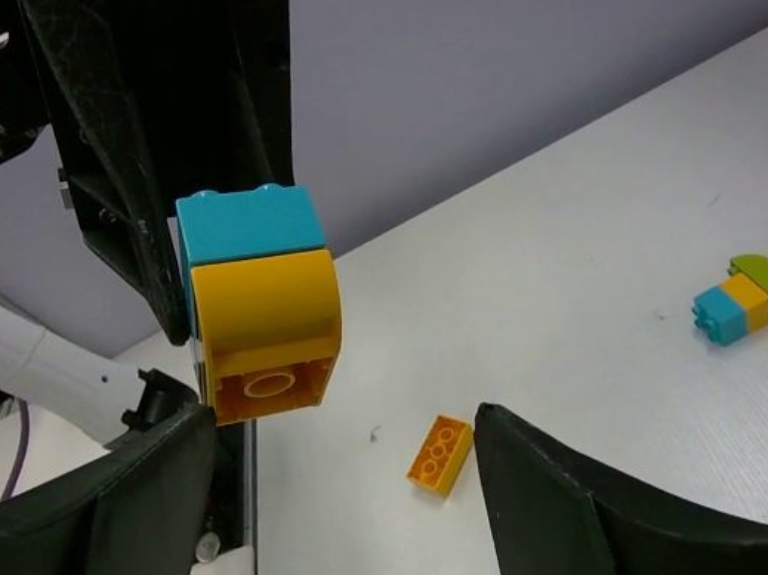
If the cyan lego at (721, 317) were turned to face away from the yellow-orange lego at (441, 457), which way would it face in the image, left or right? -> Right.
From the camera's view, the cyan lego at (721, 317) is on which side of the yellow-orange lego at (441, 457): right or left? -> Right.
If each object's y is its pixel distance from the top edge of the image, which is farther from zero, the cyan lego at (721, 317) or the yellow-orange lego at (441, 457)? -> The yellow-orange lego.
If the image were displayed upside down on a monitor, which of the cyan lego at (721, 317) or the yellow-orange lego at (441, 457) would a viewer see further down the screen? -> The cyan lego.
